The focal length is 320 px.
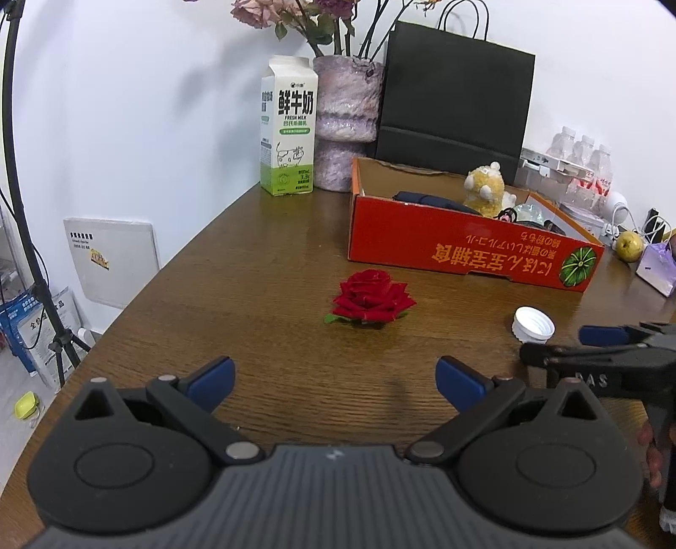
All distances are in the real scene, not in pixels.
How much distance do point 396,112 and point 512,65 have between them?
0.229m

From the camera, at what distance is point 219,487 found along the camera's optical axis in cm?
4.6

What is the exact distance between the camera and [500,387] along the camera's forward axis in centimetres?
8.7

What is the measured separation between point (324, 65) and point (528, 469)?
53.9 cm

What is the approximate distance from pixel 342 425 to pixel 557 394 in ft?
0.399

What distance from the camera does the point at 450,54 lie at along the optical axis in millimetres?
395

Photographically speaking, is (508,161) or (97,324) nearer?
(508,161)

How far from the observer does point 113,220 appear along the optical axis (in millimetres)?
739

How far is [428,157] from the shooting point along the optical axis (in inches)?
19.21

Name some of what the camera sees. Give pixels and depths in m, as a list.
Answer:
- mottled purple vase (344,123): 0.462 m
- red fabric rose (370,298): 0.222 m
- milk carton (290,127): 0.441 m
- black paper bag (454,101): 0.435 m

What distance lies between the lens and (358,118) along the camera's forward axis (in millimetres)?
462

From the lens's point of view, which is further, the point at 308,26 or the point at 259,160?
the point at 259,160

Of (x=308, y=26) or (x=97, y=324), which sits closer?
(x=308, y=26)

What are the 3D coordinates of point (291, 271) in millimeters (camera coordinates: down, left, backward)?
(-9, 43, -301)

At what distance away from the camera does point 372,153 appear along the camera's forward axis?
51.7cm

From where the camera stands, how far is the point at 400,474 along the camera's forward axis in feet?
0.171

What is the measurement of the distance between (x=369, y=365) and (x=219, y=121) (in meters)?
0.622

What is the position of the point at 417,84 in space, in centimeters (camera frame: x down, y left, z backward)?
(-32.3, -13.4, -43.2)
